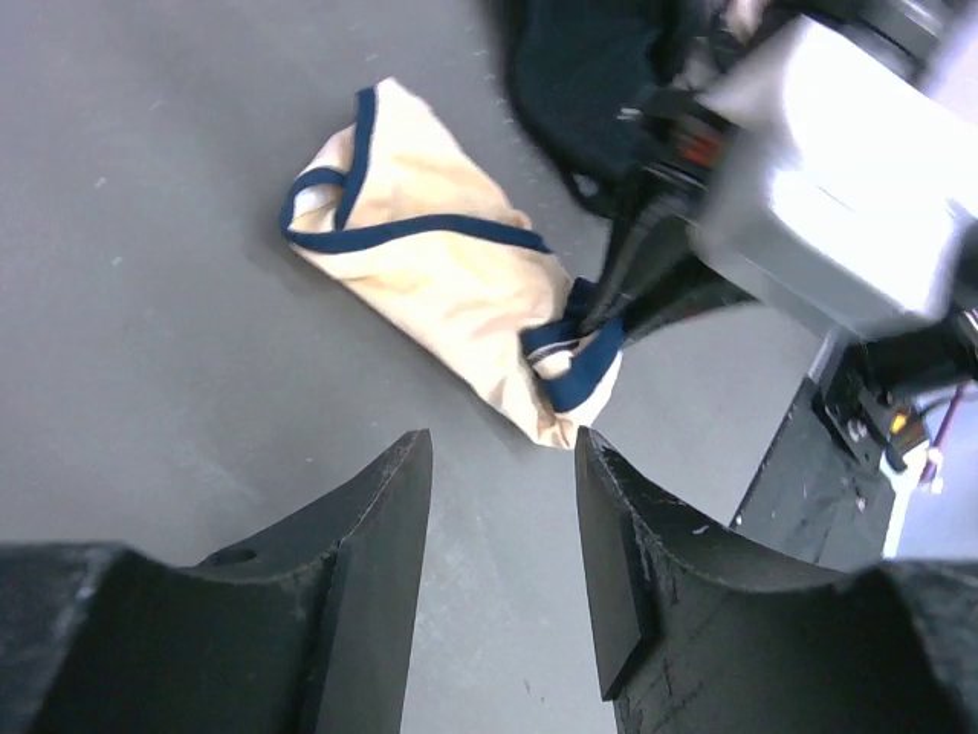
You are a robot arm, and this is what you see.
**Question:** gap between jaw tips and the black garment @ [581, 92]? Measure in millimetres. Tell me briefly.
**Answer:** Around 261mm to the black garment @ [581, 92].

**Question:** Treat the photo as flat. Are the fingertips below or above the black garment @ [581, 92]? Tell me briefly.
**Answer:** In the photo, the fingertips are below the black garment @ [581, 92].

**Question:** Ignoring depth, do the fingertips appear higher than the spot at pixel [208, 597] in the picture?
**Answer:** Yes.

